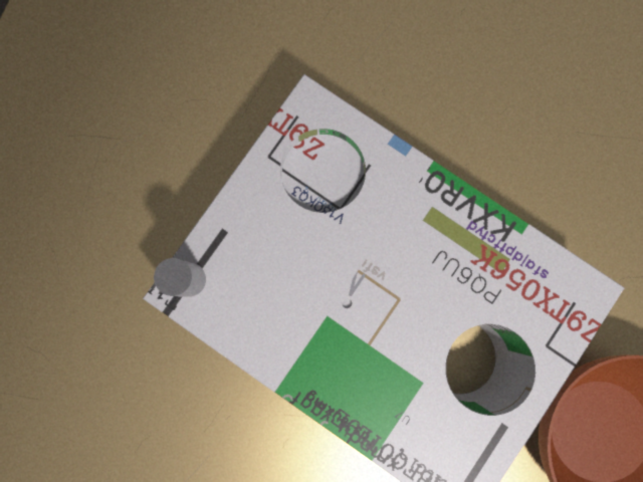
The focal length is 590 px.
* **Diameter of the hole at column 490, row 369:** 4.5 cm
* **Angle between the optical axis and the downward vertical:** 6 degrees
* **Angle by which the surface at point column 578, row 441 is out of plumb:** 90 degrees
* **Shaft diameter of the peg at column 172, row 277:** 1.7 cm
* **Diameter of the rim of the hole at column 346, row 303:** 0.5 cm
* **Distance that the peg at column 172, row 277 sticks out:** 3.2 cm
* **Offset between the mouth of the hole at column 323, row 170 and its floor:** 1.1 cm
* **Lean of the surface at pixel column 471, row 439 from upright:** 90 degrees
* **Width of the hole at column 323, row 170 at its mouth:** 4.4 cm
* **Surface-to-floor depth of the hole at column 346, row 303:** 0.3 cm
